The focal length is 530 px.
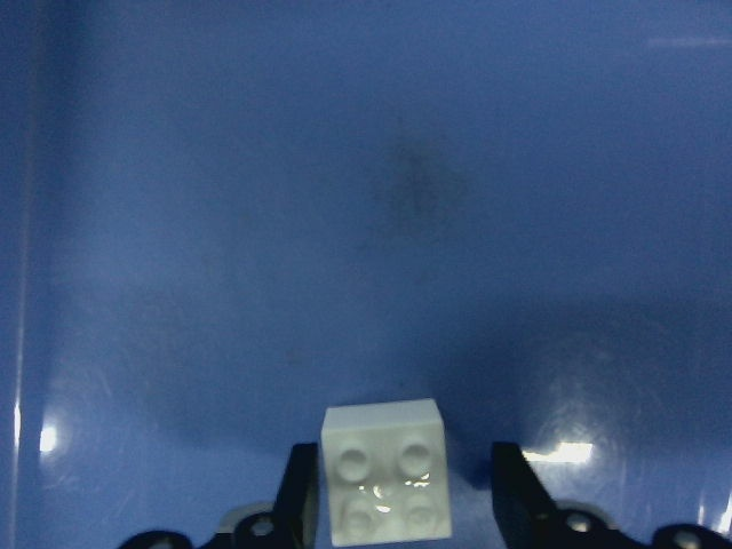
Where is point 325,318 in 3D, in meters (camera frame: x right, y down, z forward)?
(-0.013, 0.012, 0.157)

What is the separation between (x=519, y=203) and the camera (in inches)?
6.07

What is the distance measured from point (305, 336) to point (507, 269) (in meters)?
0.063

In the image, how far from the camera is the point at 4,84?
145mm

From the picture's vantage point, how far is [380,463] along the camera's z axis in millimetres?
140

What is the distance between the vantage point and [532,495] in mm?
124

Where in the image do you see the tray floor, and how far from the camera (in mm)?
(402, 195), 154 mm

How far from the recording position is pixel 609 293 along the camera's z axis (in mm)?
156

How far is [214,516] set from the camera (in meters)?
0.162

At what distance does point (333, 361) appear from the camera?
158 millimetres

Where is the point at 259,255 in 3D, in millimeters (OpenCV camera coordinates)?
(-32, -6, 156)

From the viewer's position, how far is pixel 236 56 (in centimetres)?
15.2

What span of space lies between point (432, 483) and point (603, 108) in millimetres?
115

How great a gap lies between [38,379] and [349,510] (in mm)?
101

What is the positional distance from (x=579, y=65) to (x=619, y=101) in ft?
0.050
